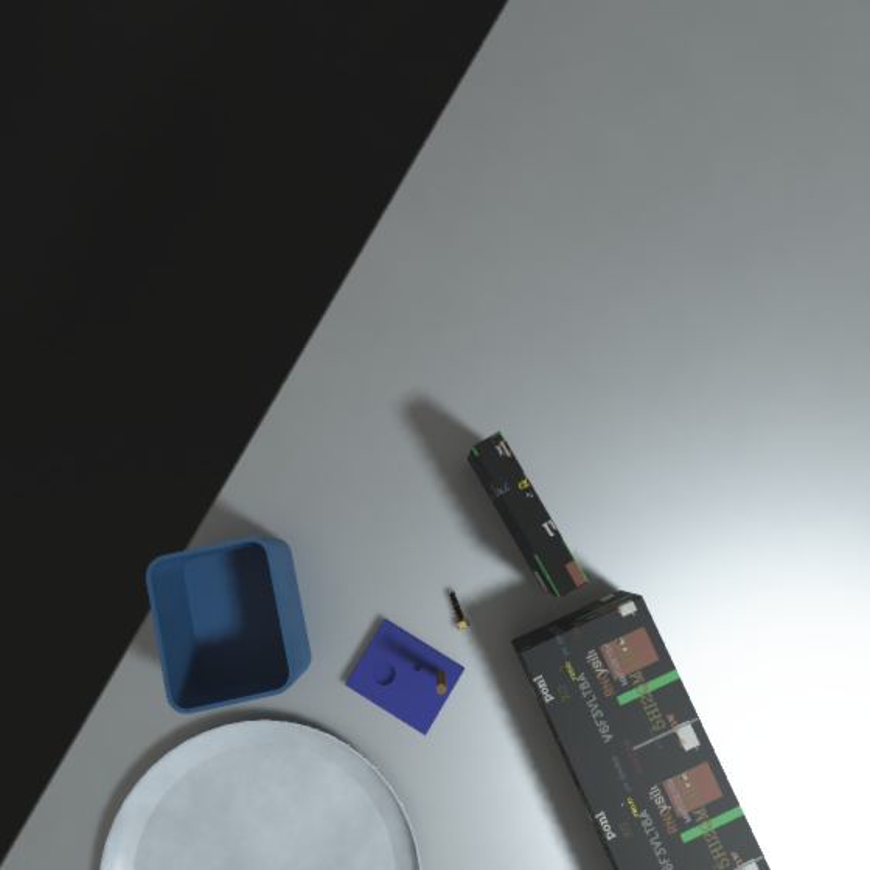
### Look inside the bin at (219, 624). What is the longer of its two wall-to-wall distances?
Approximately 8.6 cm

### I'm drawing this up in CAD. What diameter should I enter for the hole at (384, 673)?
Approximately 1.4 cm

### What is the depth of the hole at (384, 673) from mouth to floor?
Approximately 0.5 cm

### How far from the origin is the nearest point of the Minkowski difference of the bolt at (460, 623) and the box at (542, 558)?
Approximately 5.0 cm

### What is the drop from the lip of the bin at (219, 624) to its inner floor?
Approximately 6.9 cm

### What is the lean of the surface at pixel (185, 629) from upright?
Approximately 1 degree

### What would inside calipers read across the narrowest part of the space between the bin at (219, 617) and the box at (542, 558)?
Approximately 13.2 cm

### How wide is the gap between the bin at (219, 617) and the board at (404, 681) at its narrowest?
Approximately 2.6 cm

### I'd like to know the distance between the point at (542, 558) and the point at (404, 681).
Approximately 13.4 cm

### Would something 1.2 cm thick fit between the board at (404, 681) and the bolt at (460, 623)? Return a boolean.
True

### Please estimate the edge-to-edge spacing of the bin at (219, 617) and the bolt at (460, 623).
Approximately 9.6 cm

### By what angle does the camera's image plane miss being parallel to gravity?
Approximately 83 degrees

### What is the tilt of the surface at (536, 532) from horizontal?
Approximately 0 degrees

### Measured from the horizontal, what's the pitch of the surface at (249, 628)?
Approximately 0 degrees

